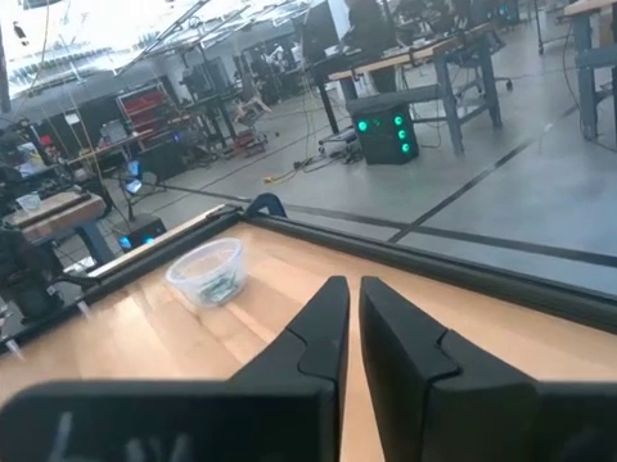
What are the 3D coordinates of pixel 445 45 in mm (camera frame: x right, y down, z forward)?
(1022, -1387, 3078)

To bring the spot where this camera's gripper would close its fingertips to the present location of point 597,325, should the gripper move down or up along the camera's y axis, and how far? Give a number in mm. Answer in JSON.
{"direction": "down", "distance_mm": 52}

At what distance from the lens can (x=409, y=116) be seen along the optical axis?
11.399 ft

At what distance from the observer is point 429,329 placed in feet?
0.240

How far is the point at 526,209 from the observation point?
92.40 inches

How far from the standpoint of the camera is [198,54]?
4.389 metres

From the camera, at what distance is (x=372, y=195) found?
3279mm

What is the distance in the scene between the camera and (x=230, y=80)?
4.534 metres

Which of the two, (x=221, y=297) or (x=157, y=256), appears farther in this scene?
(x=157, y=256)

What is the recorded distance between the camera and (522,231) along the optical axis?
215.8 cm

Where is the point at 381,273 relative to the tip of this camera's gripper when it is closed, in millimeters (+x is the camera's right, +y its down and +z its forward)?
(72, 31, 374)

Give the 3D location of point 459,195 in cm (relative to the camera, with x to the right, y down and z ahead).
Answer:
(102.8, -24.1, 281.5)

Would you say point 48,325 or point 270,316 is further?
point 48,325

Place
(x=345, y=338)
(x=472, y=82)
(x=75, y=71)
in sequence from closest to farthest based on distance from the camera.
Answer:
(x=345, y=338)
(x=472, y=82)
(x=75, y=71)

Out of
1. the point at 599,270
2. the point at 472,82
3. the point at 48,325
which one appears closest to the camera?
the point at 48,325

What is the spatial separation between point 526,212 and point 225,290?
222.6 cm

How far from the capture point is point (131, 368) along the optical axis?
0.482m

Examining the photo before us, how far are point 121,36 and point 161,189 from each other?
156.2cm

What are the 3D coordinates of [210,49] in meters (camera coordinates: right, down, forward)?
(-1.034, -1.915, 4.391)

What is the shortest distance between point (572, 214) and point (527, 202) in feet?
0.988

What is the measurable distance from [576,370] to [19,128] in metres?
4.667

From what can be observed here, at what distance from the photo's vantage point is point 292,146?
15.388ft

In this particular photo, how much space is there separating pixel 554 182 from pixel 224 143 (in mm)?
3358

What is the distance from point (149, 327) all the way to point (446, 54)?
3475 mm

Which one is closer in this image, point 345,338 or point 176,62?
point 345,338

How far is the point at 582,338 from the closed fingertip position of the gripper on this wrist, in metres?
0.276

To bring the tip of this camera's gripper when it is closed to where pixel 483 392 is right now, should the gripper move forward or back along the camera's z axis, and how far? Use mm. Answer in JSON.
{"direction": "back", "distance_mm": 61}
